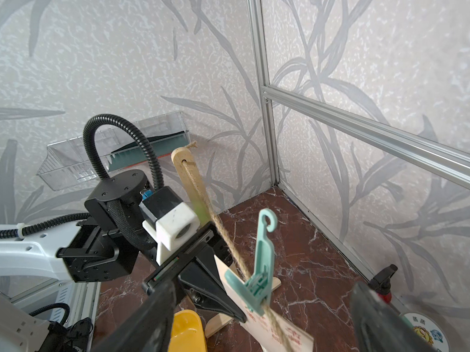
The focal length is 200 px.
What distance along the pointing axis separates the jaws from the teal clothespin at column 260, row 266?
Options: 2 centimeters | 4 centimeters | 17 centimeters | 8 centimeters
4 centimeters

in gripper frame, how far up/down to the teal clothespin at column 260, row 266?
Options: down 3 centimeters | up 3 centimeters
down 3 centimeters

